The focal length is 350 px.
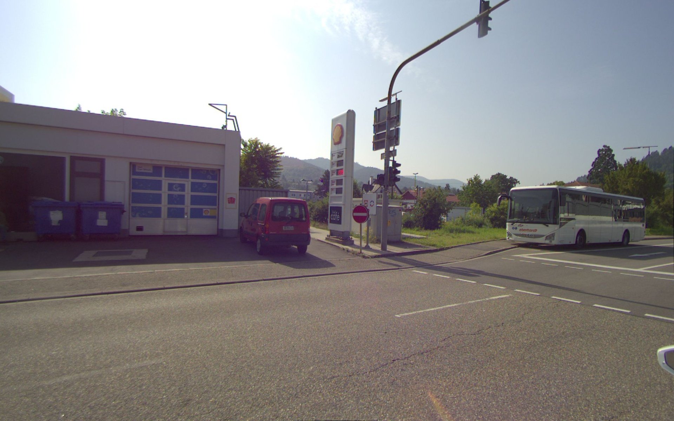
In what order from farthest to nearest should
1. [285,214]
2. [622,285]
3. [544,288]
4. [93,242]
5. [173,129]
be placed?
[173,129], [93,242], [285,214], [622,285], [544,288]

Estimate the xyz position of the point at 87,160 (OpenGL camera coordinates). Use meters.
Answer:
(-9.19, 1.86, -12.62)

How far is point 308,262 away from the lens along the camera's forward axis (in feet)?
31.9

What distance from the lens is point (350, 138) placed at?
13.7 meters

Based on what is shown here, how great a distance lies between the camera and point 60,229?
37.6 ft

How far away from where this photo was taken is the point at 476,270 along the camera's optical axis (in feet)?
30.0

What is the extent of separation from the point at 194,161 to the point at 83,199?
4065mm

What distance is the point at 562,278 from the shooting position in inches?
329

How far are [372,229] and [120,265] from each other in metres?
9.24

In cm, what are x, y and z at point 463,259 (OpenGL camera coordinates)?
(415, -149, -1159)

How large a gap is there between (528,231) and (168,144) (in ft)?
55.0

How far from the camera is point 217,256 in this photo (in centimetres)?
1020

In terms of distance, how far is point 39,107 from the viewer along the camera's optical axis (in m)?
11.7

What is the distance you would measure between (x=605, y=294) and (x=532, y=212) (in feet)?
37.1

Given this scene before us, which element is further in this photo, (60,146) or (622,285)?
(60,146)

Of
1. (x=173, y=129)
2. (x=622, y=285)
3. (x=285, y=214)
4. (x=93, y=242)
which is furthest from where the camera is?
(x=173, y=129)

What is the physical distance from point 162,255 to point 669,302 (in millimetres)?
11616

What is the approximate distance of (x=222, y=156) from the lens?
14.6 metres

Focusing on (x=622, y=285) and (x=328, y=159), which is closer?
(x=622, y=285)

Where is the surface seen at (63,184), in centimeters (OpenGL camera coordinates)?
(-985, 97, -1232)

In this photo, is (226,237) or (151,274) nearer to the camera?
(151,274)

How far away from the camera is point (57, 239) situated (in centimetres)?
1187

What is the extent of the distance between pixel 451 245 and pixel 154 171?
12571mm
